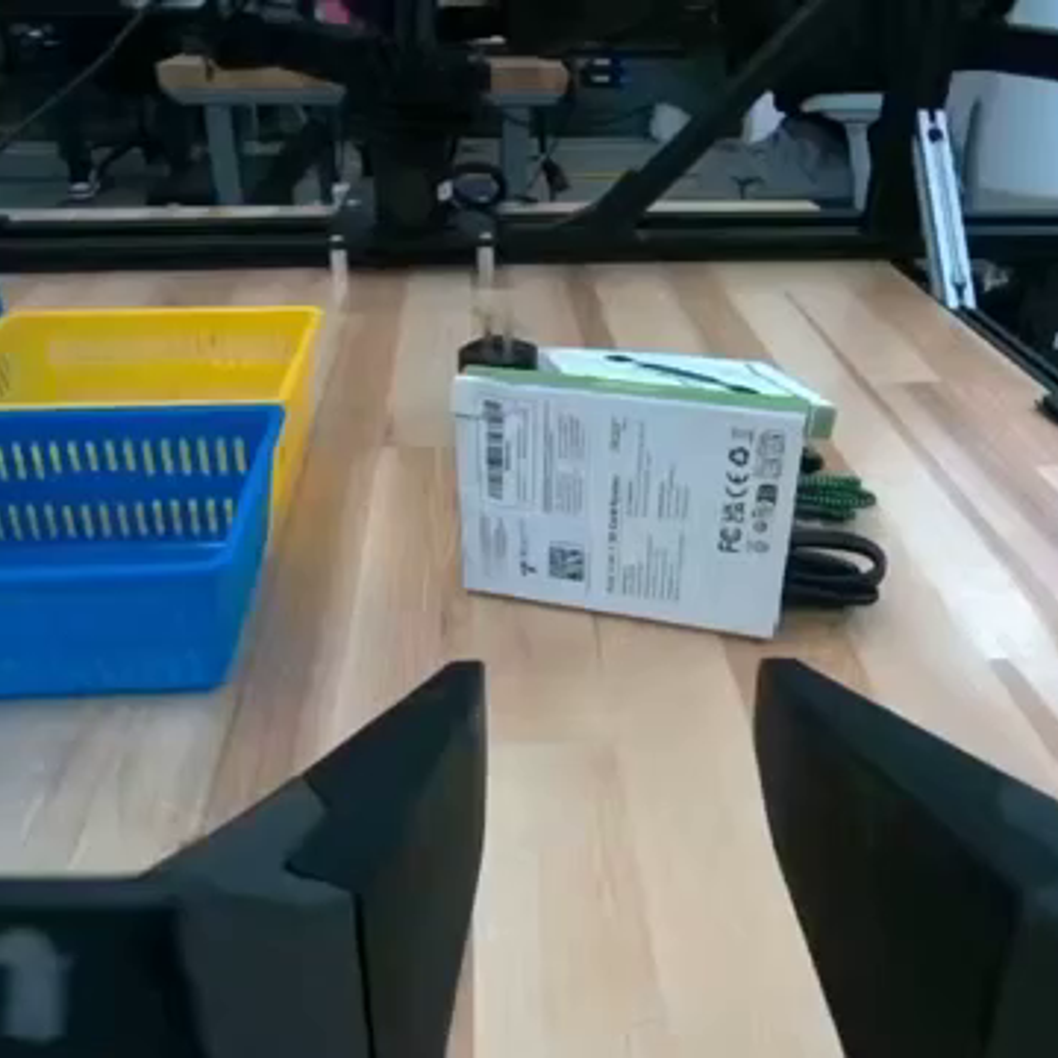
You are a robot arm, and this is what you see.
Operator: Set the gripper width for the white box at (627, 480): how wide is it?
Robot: 116 mm
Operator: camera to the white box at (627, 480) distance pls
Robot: 324 mm
